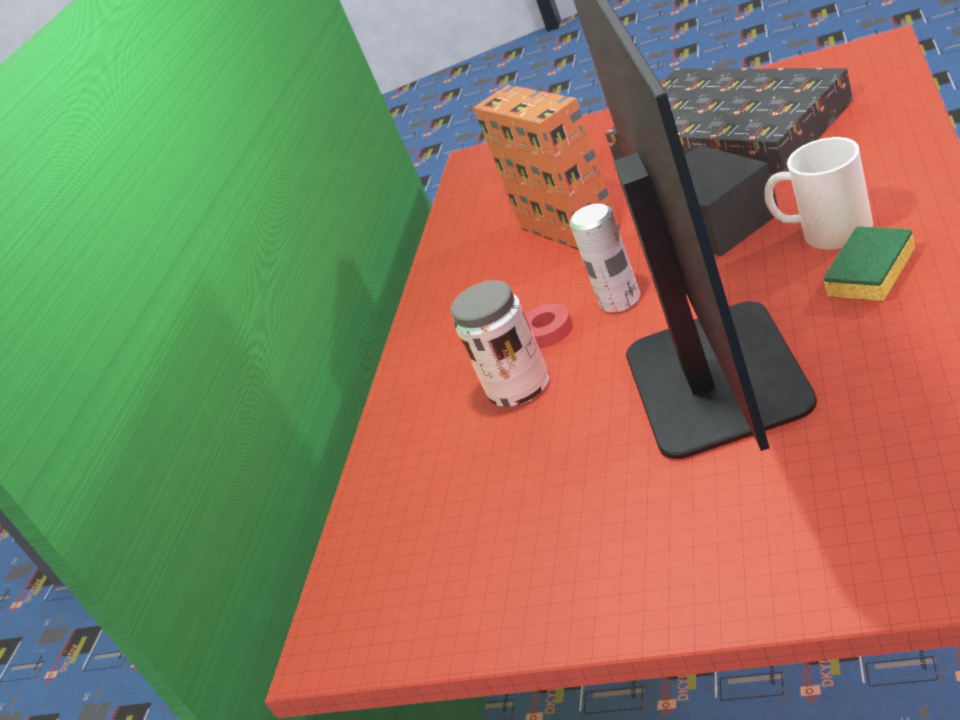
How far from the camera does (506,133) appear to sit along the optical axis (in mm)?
1517

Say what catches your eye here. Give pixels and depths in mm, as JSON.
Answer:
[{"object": "can", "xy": [605, 258], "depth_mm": 1351}, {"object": "monitor", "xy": [682, 268], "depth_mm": 1080}]

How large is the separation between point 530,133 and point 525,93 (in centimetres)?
8.7

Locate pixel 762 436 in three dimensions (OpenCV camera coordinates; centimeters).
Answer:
(23.6, 6.4, 93.3)

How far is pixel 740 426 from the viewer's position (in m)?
1.147

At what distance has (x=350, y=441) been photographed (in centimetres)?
156.0

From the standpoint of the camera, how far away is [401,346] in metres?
1.526

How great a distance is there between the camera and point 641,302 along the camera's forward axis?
1.402 metres

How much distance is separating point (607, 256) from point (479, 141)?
92.10 inches

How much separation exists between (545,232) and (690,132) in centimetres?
25.0

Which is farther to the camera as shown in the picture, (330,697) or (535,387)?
(535,387)

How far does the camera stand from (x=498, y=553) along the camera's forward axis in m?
1.144

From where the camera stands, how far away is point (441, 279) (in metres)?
1.632

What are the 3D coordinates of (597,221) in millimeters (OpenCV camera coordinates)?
(140, -165, 1327)

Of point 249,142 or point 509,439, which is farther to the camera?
point 249,142

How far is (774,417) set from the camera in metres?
1.139

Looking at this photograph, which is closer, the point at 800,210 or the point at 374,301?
the point at 800,210

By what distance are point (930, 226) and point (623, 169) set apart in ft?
1.473
